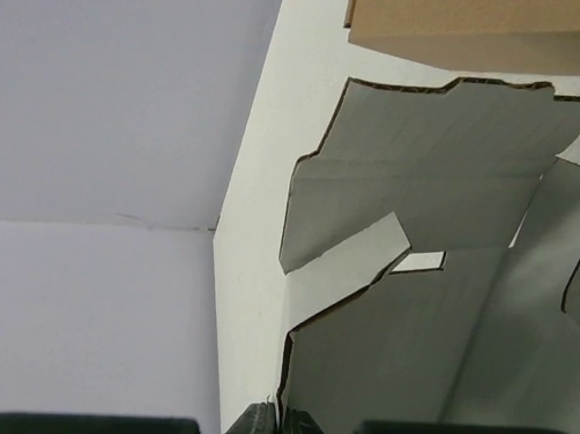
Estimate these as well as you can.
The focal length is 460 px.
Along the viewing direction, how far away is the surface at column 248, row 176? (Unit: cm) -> Around 51.9 cm.
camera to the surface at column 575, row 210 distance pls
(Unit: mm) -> Around 138 mm.
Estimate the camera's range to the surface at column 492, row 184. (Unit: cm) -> Around 14.0 cm.
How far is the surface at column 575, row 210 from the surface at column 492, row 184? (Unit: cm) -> Around 2.6 cm.
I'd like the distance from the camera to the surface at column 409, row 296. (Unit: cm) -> Around 15.2 cm.
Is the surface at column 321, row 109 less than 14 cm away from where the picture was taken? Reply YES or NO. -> NO.
